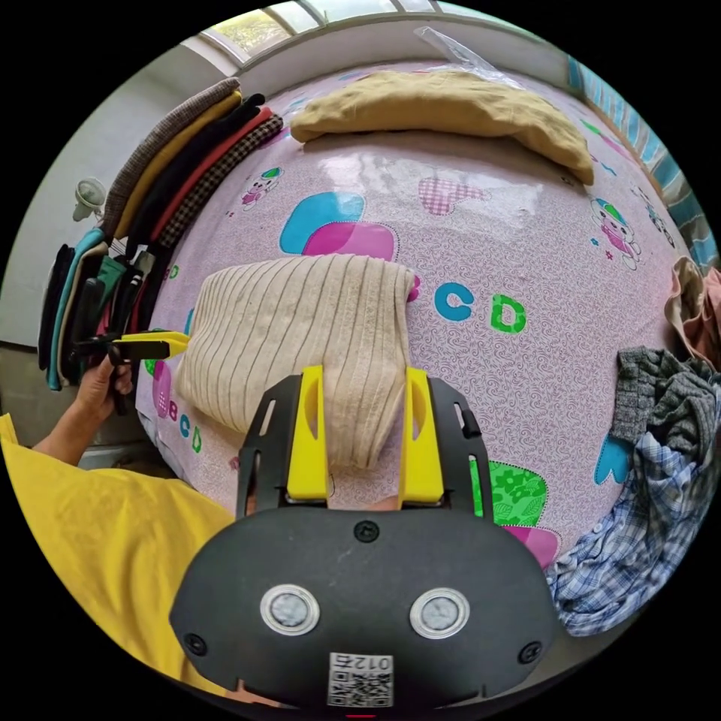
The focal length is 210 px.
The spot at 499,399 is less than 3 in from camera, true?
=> Nope.
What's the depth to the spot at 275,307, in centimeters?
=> 23.1 cm.
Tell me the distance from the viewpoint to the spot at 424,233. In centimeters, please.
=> 25.9 cm.
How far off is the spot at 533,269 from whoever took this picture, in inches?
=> 8.2 in.
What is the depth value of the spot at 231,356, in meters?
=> 0.236 m.
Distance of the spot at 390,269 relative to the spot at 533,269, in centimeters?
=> 20.4 cm.
